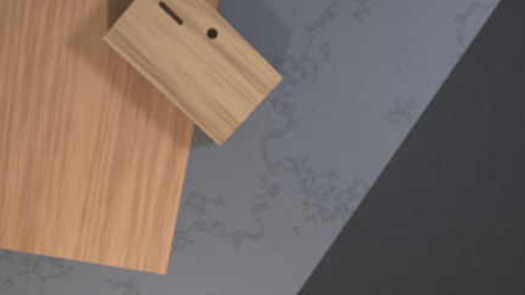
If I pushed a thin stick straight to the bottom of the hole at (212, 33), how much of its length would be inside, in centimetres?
1.5
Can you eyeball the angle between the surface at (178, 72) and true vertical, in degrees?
90
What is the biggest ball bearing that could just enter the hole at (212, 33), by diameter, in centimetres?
0.8
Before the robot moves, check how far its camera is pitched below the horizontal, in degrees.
79
